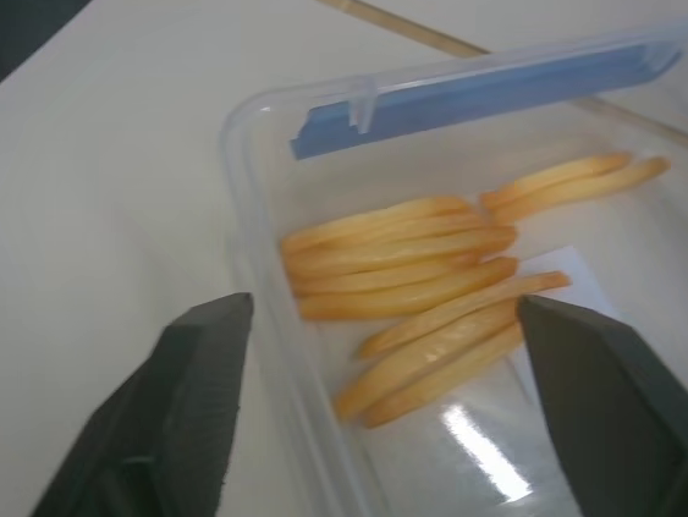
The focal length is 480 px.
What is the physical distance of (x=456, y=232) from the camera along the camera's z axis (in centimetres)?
17.2

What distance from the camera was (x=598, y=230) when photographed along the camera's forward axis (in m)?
0.191

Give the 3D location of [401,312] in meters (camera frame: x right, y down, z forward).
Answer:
(0.020, 0.018, 0.163)

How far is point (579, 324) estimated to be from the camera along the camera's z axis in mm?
76

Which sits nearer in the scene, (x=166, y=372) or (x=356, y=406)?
(x=166, y=372)

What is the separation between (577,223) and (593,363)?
13.6cm

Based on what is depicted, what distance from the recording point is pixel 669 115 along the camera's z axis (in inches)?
8.69

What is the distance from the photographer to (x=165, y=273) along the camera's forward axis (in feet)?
0.557

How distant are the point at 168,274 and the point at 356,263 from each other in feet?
0.216

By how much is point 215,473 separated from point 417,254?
10.8 centimetres

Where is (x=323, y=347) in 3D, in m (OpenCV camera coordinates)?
(-0.007, 0.030, 0.161)

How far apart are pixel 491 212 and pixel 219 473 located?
148 millimetres

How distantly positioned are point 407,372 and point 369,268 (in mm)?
37

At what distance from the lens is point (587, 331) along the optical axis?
0.244 ft

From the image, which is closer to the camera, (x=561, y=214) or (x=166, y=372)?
(x=166, y=372)

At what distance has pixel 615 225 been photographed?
0.193 metres

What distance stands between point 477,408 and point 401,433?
2.7cm

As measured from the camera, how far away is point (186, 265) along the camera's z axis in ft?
0.563

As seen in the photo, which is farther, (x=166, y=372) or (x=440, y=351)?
(x=440, y=351)

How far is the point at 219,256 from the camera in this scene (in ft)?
0.572

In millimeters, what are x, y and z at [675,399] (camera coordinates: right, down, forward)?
(43, 18, 61)
